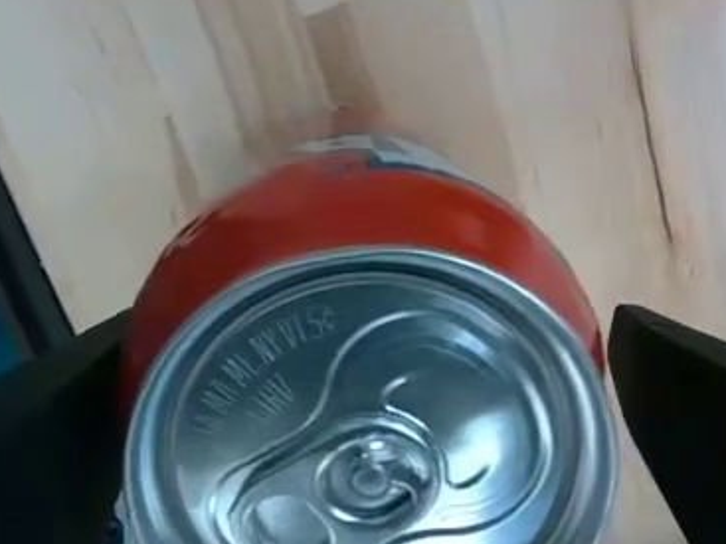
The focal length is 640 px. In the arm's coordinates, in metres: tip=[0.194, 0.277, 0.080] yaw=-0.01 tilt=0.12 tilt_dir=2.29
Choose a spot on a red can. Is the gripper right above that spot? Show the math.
Red can: pixel (368, 424)
Going straight down, the gripper lands at: (398, 347)
Error right in the picture: about -0.004 m
Error up in the picture: about 0.004 m
Picture right, in the arm's axes = (cos(yaw), sin(yaw)) = (cos(-0.01), sin(-0.01)) = (1.000, -0.010)
Picture up, in the arm's axes = (-sin(yaw), cos(yaw)) = (0.010, 1.000)
Move = error right * picture right + error up * picture up = -0.004 * (1.000, -0.010) + 0.004 * (0.010, 1.000) = (-0.004, 0.004) m
Target = tip + move = (0.194, 0.277) + (-0.004, 0.004) = (0.190, 0.281) m
Length of the move = sqrt((-0.004)^2 + 0.004^2) = 0.006 m
Lined up (within 0.02 m)? 0.006 < 0.02, so yes
